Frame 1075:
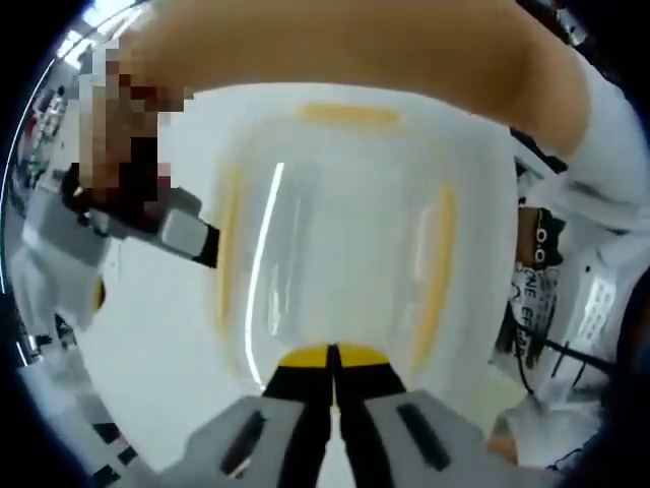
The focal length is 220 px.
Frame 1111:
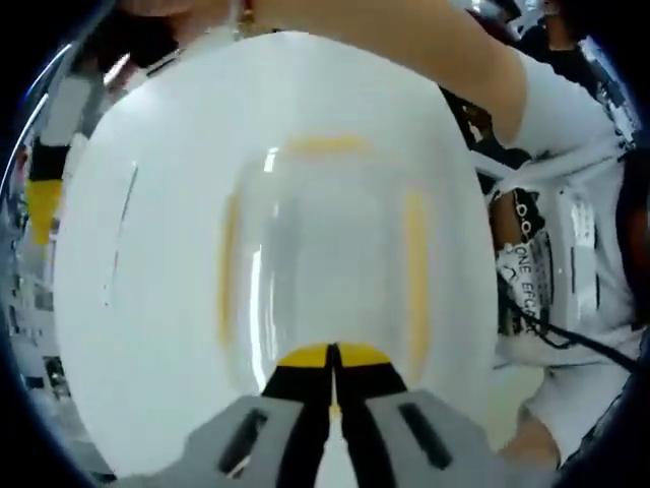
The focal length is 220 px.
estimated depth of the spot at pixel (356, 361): 8.2 cm.
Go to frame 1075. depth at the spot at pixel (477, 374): 18.5 cm.
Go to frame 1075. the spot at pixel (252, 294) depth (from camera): 20.2 cm.
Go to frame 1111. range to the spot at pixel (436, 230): 22.0 cm.
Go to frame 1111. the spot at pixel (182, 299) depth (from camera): 20.6 cm.
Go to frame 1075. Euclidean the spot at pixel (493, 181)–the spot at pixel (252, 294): 28.9 cm.
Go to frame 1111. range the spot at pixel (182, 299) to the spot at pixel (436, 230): 31.0 cm.
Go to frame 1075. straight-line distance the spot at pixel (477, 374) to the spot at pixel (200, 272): 35.9 cm.
